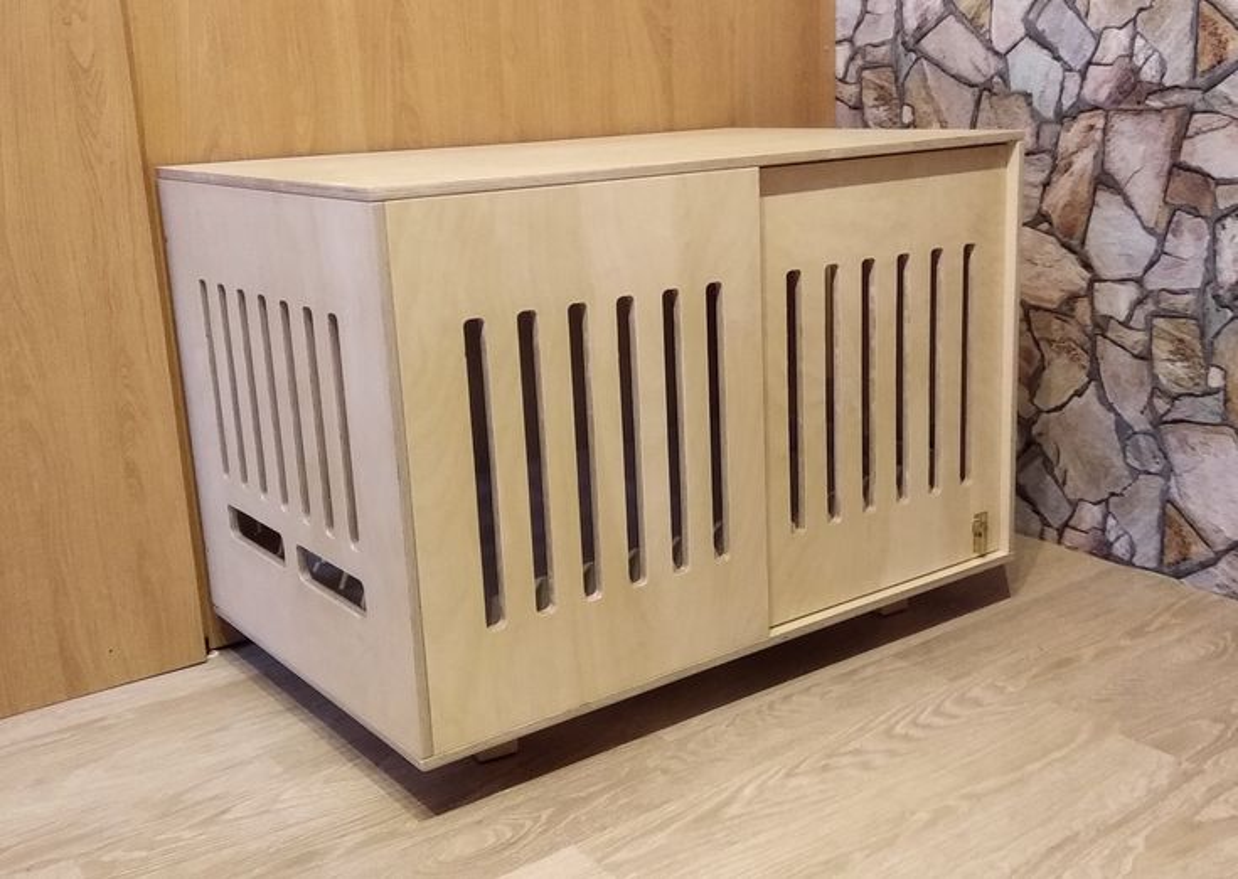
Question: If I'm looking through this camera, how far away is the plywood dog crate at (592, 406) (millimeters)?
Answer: 2426 millimeters

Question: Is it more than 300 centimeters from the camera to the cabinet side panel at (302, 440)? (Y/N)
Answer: N

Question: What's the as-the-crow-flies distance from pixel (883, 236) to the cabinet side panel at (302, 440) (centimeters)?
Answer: 78.1 centimeters

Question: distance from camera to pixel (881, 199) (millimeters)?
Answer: 2662 millimeters

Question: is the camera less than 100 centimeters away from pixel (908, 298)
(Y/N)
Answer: N

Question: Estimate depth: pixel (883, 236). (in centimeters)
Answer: 267.2 centimeters

